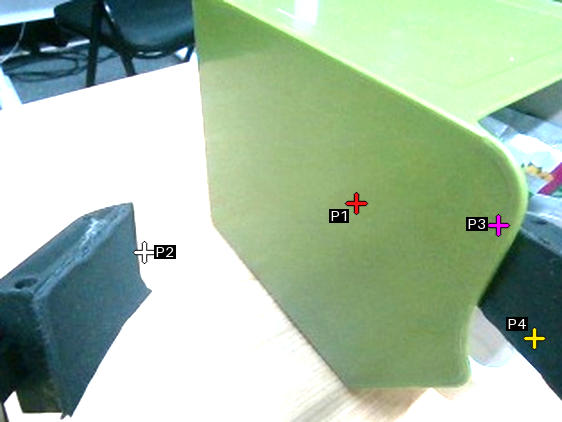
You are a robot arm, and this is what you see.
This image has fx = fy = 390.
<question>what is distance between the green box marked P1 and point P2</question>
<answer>~0.140 m</answer>
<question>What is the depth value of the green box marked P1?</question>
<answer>~0.113 m</answer>
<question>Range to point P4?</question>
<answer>~0.069 m</answer>
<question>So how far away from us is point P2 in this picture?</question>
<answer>~0.211 m</answer>
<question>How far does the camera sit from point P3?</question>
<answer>~0.076 m</answer>
